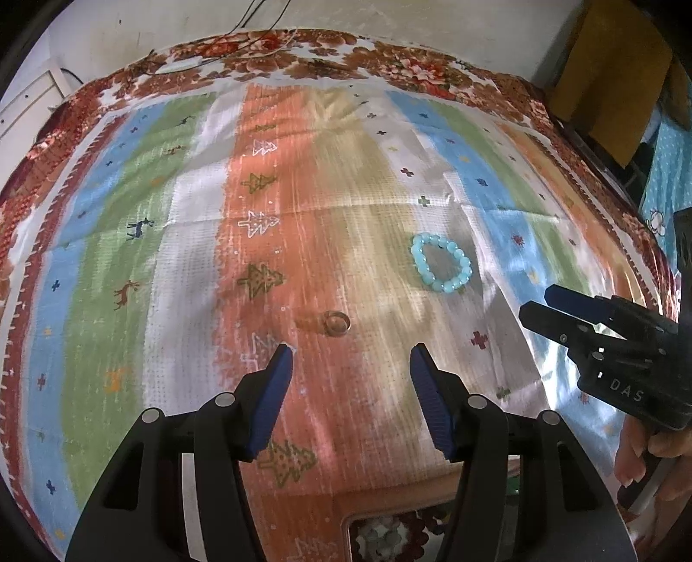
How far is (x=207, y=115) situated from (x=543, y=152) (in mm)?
901

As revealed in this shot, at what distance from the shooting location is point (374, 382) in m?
0.20

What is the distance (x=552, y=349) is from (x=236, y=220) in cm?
38.1

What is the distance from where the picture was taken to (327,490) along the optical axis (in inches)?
5.87

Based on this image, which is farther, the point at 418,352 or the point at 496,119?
the point at 496,119

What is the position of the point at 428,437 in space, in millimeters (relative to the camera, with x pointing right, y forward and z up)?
(61, 178, -119)

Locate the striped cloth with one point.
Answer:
(194, 241)

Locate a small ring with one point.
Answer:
(336,323)

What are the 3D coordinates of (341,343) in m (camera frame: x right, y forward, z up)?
(-0.007, 0.208, -0.046)

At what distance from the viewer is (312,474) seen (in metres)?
0.15

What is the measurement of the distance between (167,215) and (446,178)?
14.27 inches

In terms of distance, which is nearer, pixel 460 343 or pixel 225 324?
pixel 225 324

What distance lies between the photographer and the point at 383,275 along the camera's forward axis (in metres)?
0.25

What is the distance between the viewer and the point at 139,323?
0.18m

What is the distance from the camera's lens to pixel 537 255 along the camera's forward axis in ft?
1.04

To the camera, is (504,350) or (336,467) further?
(504,350)

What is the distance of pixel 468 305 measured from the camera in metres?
0.25

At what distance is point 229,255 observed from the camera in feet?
0.75

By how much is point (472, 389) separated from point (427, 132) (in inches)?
17.15
